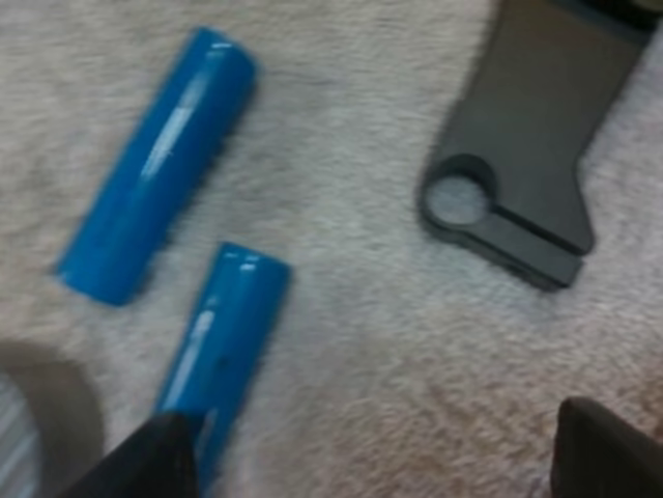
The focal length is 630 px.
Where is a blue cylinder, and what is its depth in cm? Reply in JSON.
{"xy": [201, 99], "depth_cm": 13.2}
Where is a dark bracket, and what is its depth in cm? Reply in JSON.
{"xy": [560, 57], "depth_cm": 13.4}
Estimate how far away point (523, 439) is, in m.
0.130
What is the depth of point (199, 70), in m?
0.132
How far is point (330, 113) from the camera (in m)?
0.141
